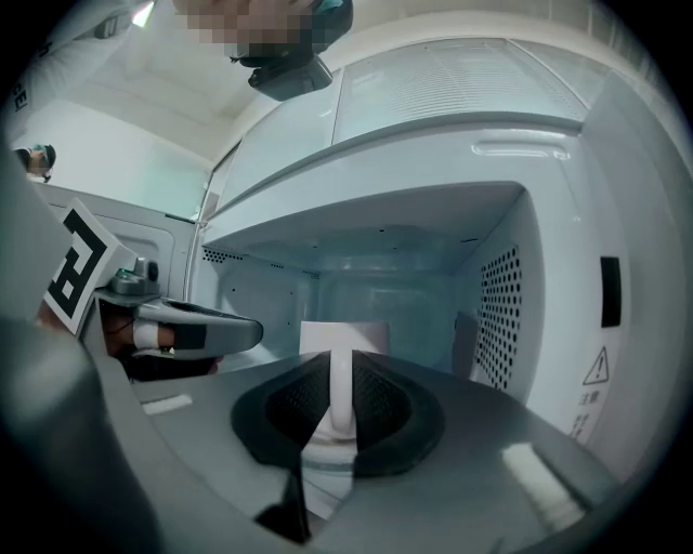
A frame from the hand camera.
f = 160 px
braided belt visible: No.
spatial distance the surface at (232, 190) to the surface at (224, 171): 1122 mm.
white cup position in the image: (344, 334)
